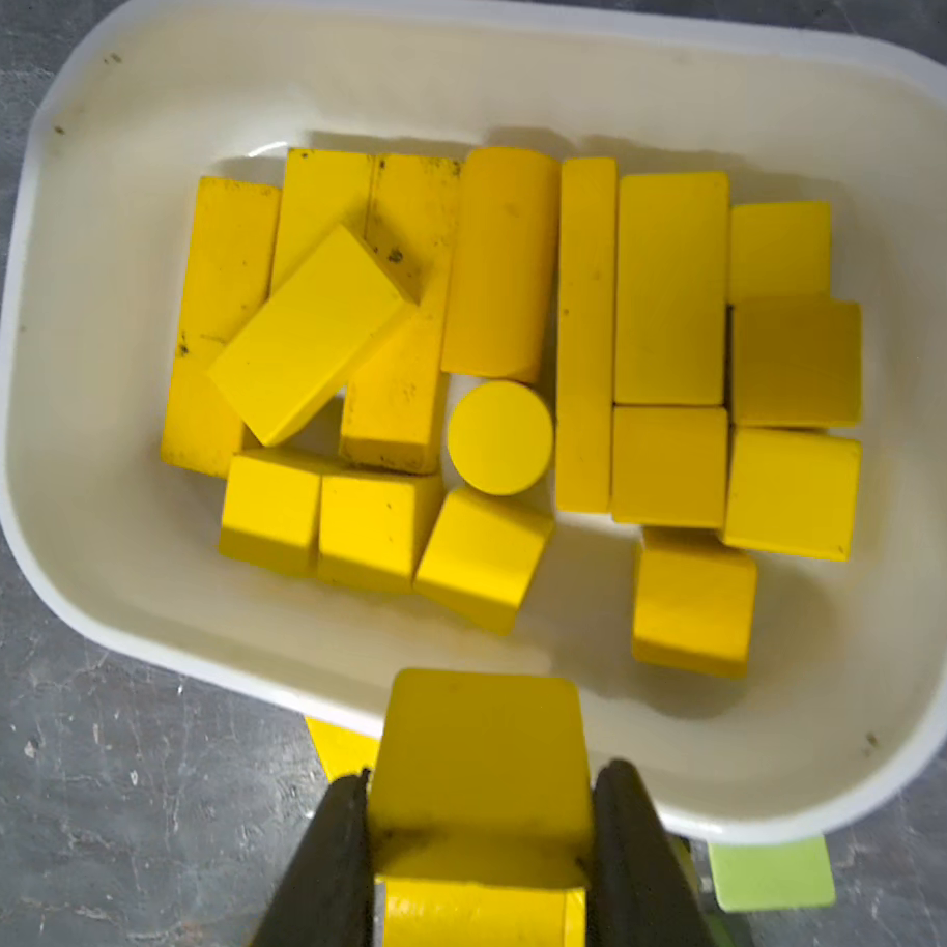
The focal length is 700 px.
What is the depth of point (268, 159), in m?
0.23
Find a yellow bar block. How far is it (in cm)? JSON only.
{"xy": [506, 244], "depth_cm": 19.8}
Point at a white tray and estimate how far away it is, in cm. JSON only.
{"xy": [216, 76], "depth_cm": 20.5}
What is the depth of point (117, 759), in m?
0.26
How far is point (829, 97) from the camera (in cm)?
16.0
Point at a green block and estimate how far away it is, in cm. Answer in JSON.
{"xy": [768, 879], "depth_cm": 18.5}
